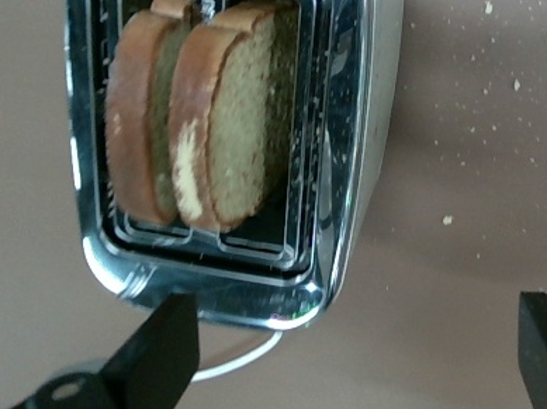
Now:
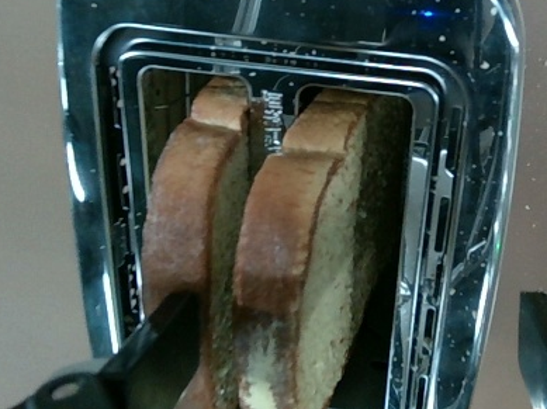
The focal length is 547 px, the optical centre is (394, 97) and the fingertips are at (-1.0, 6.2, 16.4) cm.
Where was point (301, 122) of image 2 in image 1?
[225, 12]
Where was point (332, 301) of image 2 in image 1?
[244, 140]
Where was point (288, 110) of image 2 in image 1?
[218, 8]
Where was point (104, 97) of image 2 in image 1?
out of view
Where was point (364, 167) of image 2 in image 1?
[274, 56]
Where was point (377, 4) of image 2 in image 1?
out of view
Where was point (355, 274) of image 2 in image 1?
[268, 140]
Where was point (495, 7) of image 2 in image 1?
out of view
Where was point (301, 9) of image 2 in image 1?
out of view
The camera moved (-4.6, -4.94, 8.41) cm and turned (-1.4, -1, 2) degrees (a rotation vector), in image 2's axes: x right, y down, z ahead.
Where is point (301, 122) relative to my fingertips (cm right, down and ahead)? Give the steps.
Match in image 1: (225, 12)
Lens distortion: small
Without the rotation = (225, 12) rotated by (1.4, 1, -2) degrees = (232, 5)
Shift in y = 5 - 122 = -117 px
Pixels from centre = 5 - 97 = -92 px
Depth = (focal length · move down - pixels from centre · move ahead) / shift = (547 · (-4.94) - (-92) · 8.41) / (-117) = (-2702.18 - (-773.72)) / (-117) = -1928.46 / (-117) = 16.5 cm
Right of the camera = (x - centre x) · depth / focal length = (301 - 394) · 16.5 / 547 = -2.8 cm
Down from the camera = (y - centre y) · depth / focal length = (122 - 97) · 16.5 / 547 = 0.8 cm
Offset = (right, down, depth) - fingertips = (-2.8, 0.8, 16.5) - (-1.0, 6.2, 16.4) = (-1.8, -5.4, 0.1) cm
Would closing now pinch that exact spot? no
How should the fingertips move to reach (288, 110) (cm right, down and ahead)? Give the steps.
Match in image 1: (218, 8)
Lens distortion: small
Without the rotation = (218, 8) rotated by (1.4, 1, -2) degrees = (225, 1)
Shift in y = 1 - 110 = -109 px
Pixels from centre = 1 - 97 = -96 px
Depth = (focal length · move down - pixels from centre · move ahead) / shift = (547 · (-4.94) - (-96) · 8.41) / (-109) = (-2702.18 - (-807.36)) / (-109) = -1894.82 / (-109) = 17.4 cm
Right of the camera = (x - centre x) · depth / focal length = (288 - 394) · 17.4 / 547 = -3.4 cm
Down from the camera = (y - centre y) · depth / focal length = (110 - 97) · 17.4 / 547 = 0.4 cm
Offset = (right, down, depth) - fingertips = (-3.4, 0.4, 17.4) - (-1.0, 6.2, 16.4) = (-2.4, -5.8, 1.0) cm
Would closing now pinch that exact spot? no
